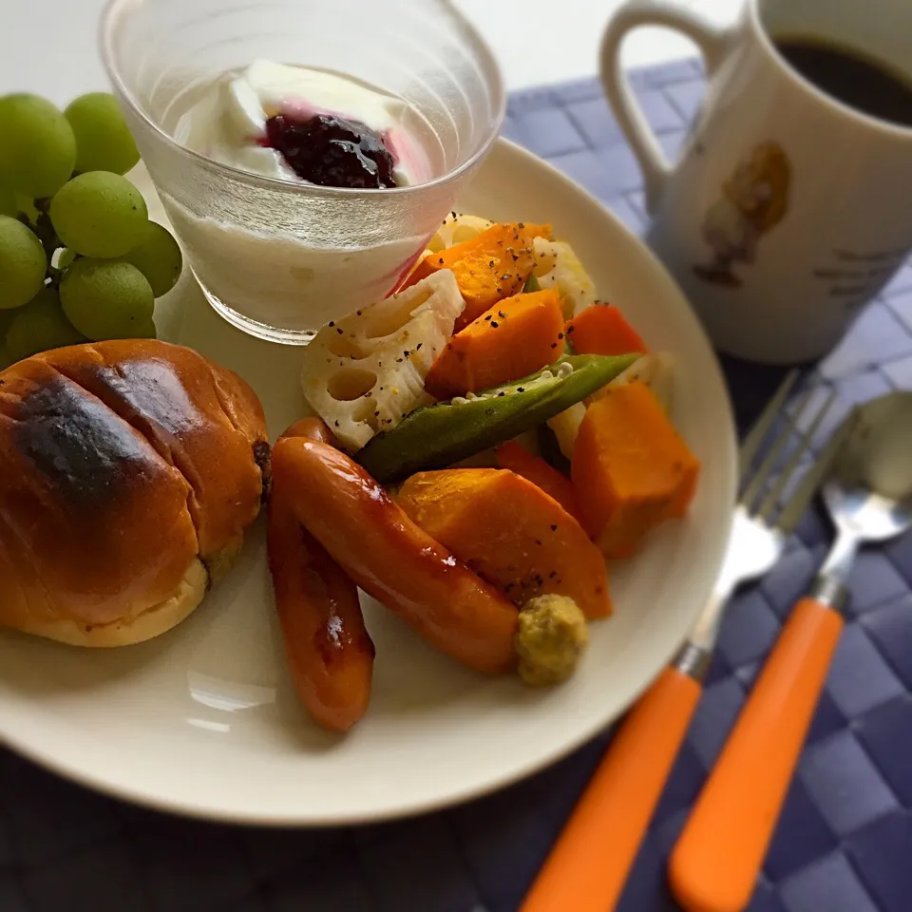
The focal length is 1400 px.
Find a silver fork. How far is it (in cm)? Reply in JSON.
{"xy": [763, 513], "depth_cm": 35.6}
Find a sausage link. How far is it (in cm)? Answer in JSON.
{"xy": [318, 620], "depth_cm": 29.6}
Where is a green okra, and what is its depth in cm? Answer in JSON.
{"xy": [485, 417], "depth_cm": 32.2}
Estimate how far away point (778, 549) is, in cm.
35.3
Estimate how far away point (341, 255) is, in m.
0.321
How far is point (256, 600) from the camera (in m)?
0.310
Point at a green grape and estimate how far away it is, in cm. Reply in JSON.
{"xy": [100, 215], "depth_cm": 30.7}
